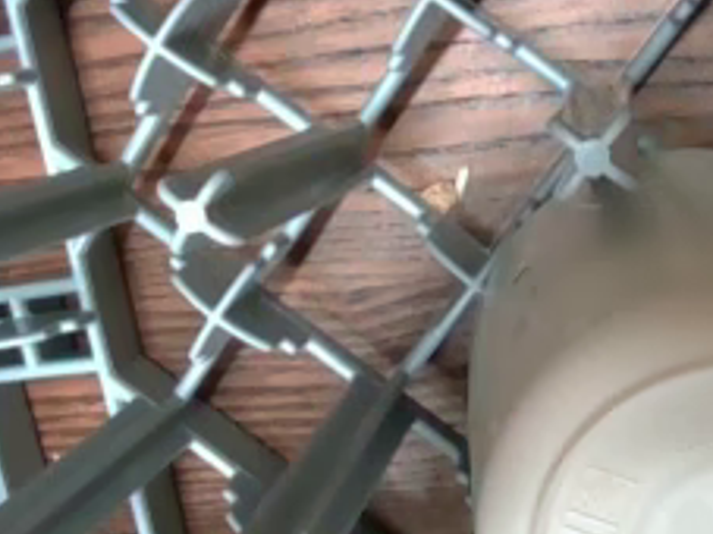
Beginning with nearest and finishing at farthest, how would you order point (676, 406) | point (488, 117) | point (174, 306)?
point (676, 406), point (488, 117), point (174, 306)

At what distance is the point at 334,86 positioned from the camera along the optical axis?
0.22m

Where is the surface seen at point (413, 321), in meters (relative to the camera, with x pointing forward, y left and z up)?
(0.224, -0.013, -0.012)

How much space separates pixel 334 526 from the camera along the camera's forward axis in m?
0.15

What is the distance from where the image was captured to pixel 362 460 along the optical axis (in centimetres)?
17.6

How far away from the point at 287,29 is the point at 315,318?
62 mm

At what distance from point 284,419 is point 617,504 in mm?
142

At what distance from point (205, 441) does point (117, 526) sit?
0.155 feet

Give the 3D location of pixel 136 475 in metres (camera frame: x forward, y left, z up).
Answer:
(0.205, 0.044, -0.042)

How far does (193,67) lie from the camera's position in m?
0.20

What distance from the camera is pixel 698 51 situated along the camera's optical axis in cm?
19.9

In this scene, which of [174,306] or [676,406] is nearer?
[676,406]

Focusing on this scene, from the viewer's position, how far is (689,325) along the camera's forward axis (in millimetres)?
102

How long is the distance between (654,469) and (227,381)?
0.497ft

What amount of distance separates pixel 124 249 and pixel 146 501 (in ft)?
0.19

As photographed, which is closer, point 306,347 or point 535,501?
point 535,501

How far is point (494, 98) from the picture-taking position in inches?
8.32

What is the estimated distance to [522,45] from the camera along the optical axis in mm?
193

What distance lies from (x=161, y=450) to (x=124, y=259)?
4.9 cm

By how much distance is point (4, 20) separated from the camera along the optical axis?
0.772 ft

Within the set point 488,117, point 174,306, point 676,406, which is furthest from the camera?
point 174,306

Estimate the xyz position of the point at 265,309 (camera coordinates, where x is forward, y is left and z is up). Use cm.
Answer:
(21.0, 1.8, -0.9)
